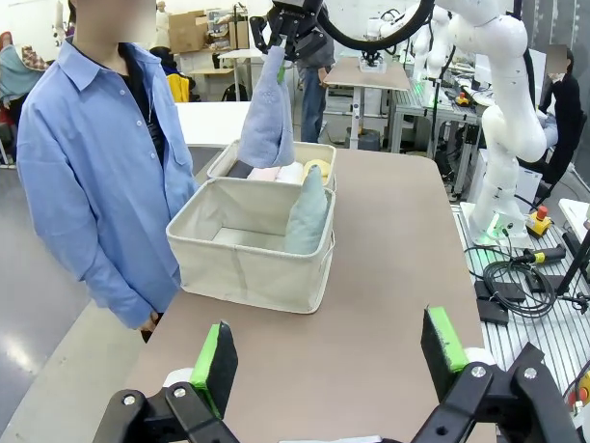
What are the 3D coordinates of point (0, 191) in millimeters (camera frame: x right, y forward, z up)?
(-3337, 2942, 349)

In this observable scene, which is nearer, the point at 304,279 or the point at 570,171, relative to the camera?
the point at 304,279

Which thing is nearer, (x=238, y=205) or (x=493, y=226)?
(x=238, y=205)

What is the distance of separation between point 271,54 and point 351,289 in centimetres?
44.8

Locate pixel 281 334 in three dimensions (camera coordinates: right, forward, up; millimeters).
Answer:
(-24, 582, -195)

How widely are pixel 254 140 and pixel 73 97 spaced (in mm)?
371

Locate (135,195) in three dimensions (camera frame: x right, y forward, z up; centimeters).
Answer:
(-34.6, 70.3, 5.7)

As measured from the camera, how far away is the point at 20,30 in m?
2.910

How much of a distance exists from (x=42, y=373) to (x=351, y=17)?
15.023 ft

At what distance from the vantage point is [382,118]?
3202 mm

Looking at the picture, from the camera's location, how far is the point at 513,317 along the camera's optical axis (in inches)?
29.43

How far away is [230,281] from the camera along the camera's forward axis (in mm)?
612

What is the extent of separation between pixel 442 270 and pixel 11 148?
16.476ft

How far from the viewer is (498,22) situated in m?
0.583

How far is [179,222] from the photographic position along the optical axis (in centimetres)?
64.4

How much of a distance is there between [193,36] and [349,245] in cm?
386.9

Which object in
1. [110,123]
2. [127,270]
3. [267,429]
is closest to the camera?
[267,429]

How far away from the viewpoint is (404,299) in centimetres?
64.1

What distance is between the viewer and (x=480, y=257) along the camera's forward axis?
0.948 m

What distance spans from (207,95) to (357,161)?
3.621 meters

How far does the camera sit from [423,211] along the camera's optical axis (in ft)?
2.908

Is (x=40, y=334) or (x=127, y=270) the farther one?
(x=40, y=334)

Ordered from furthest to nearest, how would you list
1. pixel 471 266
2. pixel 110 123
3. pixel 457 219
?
pixel 457 219
pixel 471 266
pixel 110 123
